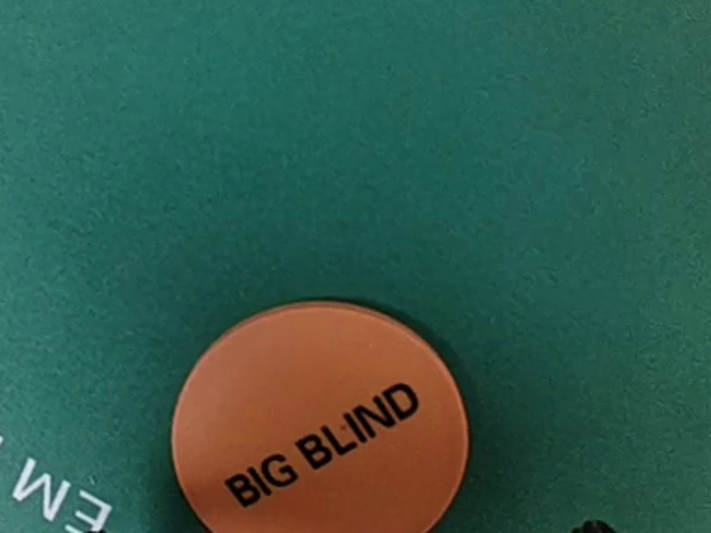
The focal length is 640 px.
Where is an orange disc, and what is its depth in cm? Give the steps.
Position in the image: (323, 435)
Endpoints: (173, 439), (466, 439)
Apparent span = 466 − 173 = 293 px
True span ≈ 4.8 cm
Distance = focal length × true span ÷ apparent span = 640 × 4.8 ÷ 293 = 10.5 cm
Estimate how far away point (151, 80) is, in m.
0.096
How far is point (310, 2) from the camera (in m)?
0.096
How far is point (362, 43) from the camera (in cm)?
9.6
